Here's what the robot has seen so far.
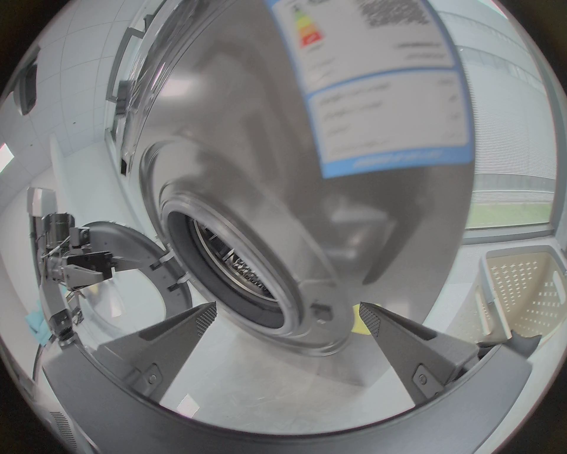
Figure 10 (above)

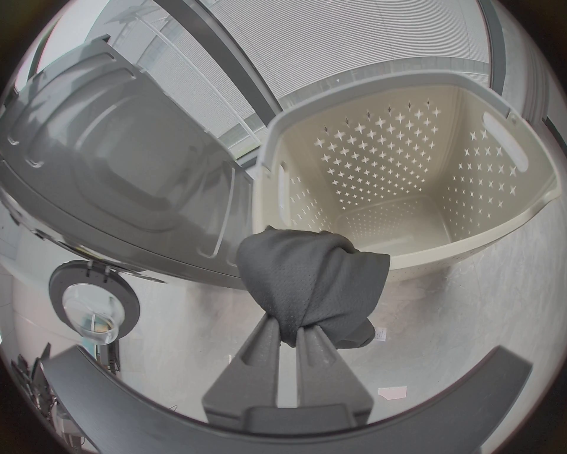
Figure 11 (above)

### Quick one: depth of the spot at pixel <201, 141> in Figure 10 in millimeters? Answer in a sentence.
The scene depth at the spot at pixel <201, 141> in Figure 10 is 95 mm.

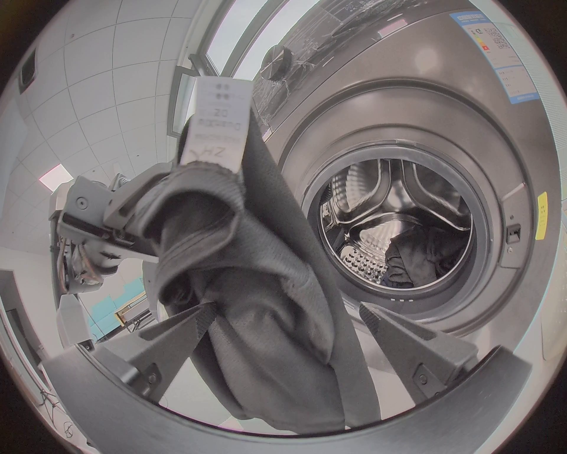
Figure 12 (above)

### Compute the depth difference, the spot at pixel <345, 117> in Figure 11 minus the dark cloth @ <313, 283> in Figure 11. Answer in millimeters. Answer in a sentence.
The spot at pixel <345, 117> in Figure 11 is more remote from the camera than the dark cloth @ <313, 283> in Figure 11 by 139 mm.

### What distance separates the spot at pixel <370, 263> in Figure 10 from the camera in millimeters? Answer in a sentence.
The spot at pixel <370, 263> in Figure 10 is at a depth of 81 mm.

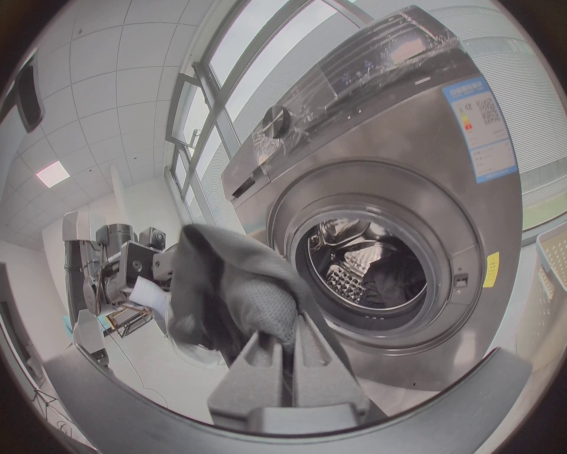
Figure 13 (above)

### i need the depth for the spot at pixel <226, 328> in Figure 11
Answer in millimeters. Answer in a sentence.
The range from the camera to the spot at pixel <226, 328> in Figure 11 is 516 mm.

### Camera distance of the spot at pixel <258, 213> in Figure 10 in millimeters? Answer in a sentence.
The camera is separated from the spot at pixel <258, 213> in Figure 10 by 112 mm.

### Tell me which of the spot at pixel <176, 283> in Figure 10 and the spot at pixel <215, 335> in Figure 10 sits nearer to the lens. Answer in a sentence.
Between the spot at pixel <176, 283> in Figure 10 and the spot at pixel <215, 335> in Figure 10, the one closer to the camera is the spot at pixel <176, 283> in Figure 10.

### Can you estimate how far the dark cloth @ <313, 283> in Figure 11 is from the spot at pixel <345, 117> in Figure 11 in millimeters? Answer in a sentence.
The 3D distance between the spot at pixel <345, 117> in Figure 11 and the dark cloth @ <313, 283> in Figure 11 comes to 273 mm.

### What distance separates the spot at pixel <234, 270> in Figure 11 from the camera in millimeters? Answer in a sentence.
The camera sees the spot at pixel <234, 270> in Figure 11 at a depth of 370 mm.

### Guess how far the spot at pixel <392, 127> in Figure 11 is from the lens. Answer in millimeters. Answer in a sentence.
Looking through the camera, the spot at pixel <392, 127> in Figure 11 is about 216 mm away.

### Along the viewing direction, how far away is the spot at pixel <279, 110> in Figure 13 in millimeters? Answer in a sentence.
From where the picture was taken, the spot at pixel <279, 110> in Figure 13 is about 214 mm away.

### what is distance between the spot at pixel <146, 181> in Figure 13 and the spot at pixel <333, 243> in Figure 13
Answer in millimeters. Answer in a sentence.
In the real scene, the spot at pixel <146, 181> in Figure 13 and the spot at pixel <333, 243> in Figure 13 are separated by 4846 mm, point to point.

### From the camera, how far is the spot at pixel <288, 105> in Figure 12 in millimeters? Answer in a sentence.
The distance between the lens and the spot at pixel <288, 105> in Figure 12 is 193 mm.

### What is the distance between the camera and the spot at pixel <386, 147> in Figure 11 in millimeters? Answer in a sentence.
Along the camera's viewing axis, the spot at pixel <386, 147> in Figure 11 is 257 mm out.

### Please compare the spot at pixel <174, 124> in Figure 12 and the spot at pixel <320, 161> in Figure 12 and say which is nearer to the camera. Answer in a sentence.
In the comparison between the spot at pixel <174, 124> in Figure 12 and the spot at pixel <320, 161> in Figure 12, the closer to the camera is the spot at pixel <320, 161> in Figure 12.

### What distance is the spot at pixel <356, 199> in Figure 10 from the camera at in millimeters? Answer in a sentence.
The spot at pixel <356, 199> in Figure 10 sits 67 mm from the camera.

